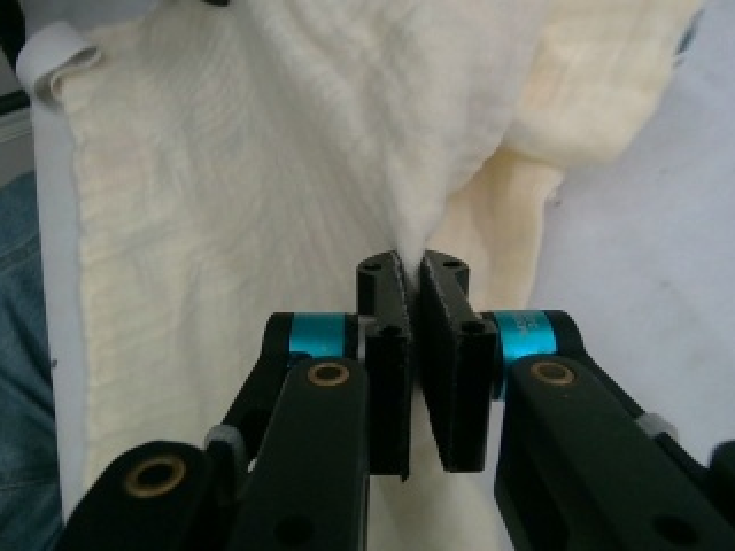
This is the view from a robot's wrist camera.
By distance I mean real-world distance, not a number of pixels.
1. Now find how far the spot at 566,306 is from the spot at 331,292.
roughly 0.073 m
2. how far is the spot at 522,340 from the spot at 575,212 in real life
roughly 0.105 m
3. What's the range from the camera to the spot at 331,292?
roughly 0.162 m
4. Does the camera see the spot at 575,212 at a greater distance than the spot at 21,269? Yes or no?
no
5. So how far away from us is the spot at 522,340 in this picture?
roughly 0.081 m
